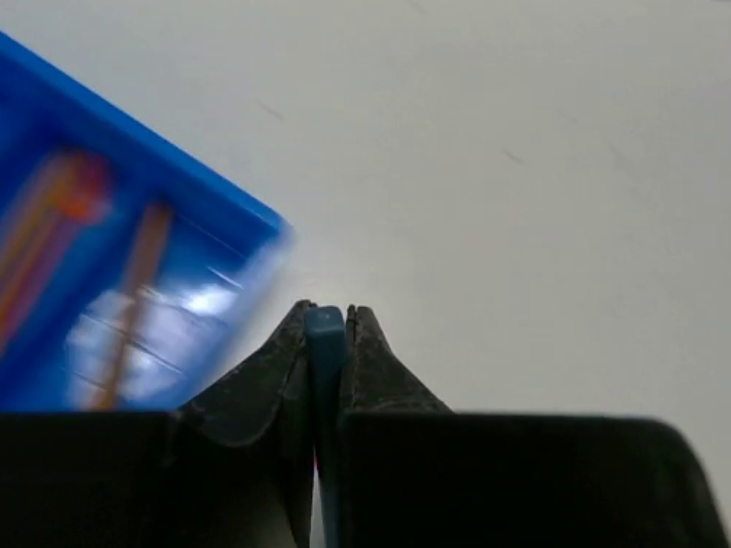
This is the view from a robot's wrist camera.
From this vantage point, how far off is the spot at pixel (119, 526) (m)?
About 0.033 m from the camera.

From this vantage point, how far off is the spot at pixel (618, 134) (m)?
About 0.506 m from the camera.

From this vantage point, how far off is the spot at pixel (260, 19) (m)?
About 0.461 m from the camera.

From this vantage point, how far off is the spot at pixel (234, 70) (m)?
About 0.444 m from the camera.

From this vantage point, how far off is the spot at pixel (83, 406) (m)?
About 0.354 m from the camera.

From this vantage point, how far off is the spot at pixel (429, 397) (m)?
About 0.088 m from the camera.

